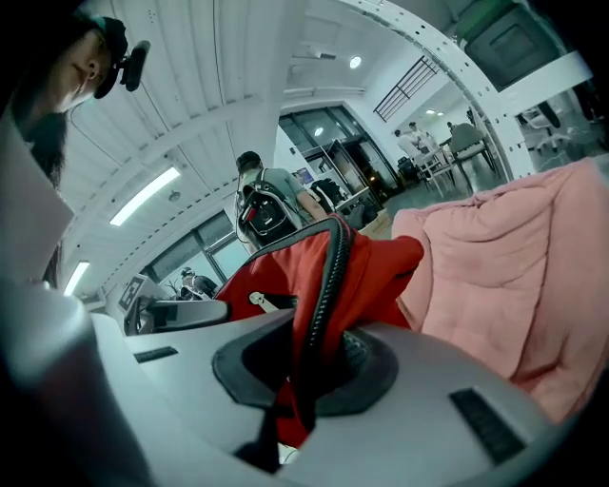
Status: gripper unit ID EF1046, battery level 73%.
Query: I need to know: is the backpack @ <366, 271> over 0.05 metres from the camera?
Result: yes
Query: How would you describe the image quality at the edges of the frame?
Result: Dark corners and strong fisheye distortion
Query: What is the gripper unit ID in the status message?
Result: The gripper unit ID is EF1046.
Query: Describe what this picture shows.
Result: A wide-angle, tilted view of an indoor room shows a red zippered fabric item by the gripper, a pink padded item to its right, and several people around the room.
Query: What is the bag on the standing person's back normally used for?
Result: It is used for carrying belongings while keeping the hands free.
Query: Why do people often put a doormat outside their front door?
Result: It lets people wipe dirt and water off their shoes before going inside.
